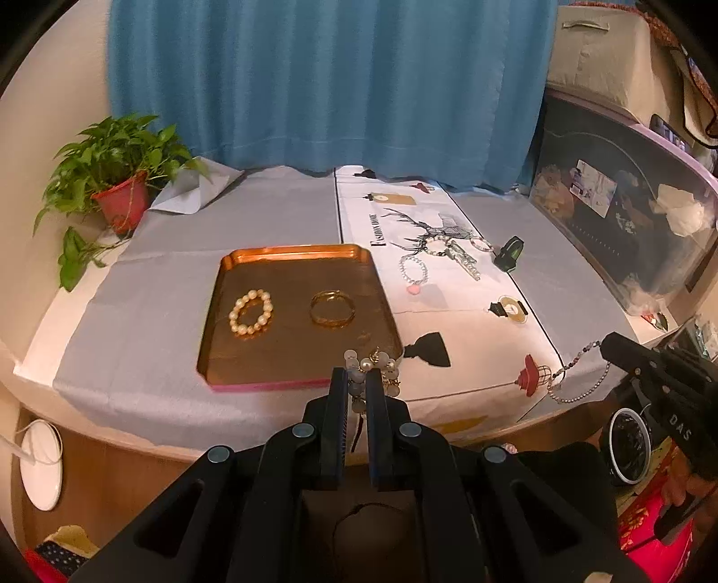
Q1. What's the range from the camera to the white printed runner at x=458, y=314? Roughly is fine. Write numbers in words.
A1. Three hundred ninety-four millimetres.

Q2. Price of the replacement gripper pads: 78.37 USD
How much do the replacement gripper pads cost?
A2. 78.37 USD

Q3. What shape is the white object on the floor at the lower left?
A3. A flat, rounded disc

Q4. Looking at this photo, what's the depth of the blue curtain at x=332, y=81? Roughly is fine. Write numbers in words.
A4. Five hundred fourteen millimetres.

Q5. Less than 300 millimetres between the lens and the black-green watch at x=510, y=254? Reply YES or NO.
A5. NO.

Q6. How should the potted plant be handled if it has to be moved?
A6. Hold it by the pot and keep it upright, without pulling on the leaves.

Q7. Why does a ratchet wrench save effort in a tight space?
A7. It turns the fastener in one direction and swings back freely, so you don't have to lift it off and reposition it.

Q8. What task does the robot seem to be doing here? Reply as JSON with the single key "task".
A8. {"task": "moving bracelets onto a tray"}

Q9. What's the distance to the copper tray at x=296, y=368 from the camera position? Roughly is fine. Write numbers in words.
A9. Three hundred twelve millimetres.

